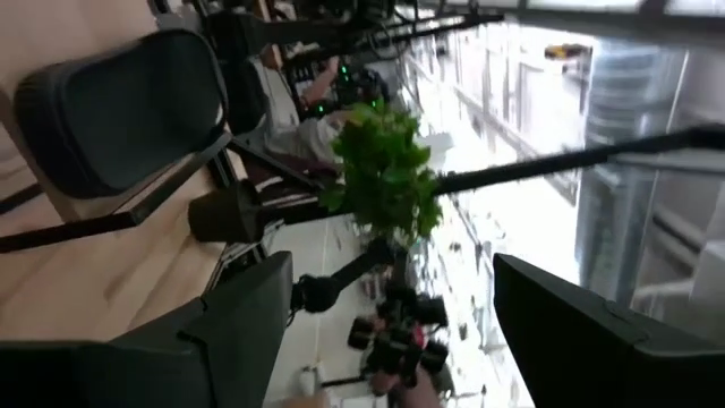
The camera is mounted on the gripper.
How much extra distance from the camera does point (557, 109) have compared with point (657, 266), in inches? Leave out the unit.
36.2
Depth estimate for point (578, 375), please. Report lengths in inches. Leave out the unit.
2.7
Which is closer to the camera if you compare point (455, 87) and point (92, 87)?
point (92, 87)
